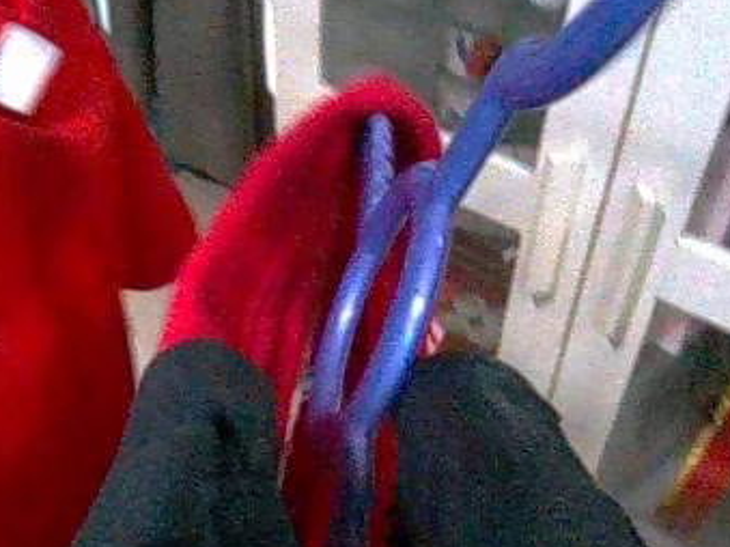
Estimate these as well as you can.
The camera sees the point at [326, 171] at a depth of 13.2 centimetres.
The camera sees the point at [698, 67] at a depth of 64.5 centimetres.
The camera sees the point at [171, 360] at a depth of 8.7 centimetres.
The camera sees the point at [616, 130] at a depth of 70.0 centimetres.
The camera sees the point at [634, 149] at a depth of 69.9 centimetres.
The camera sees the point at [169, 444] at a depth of 7.3 centimetres.
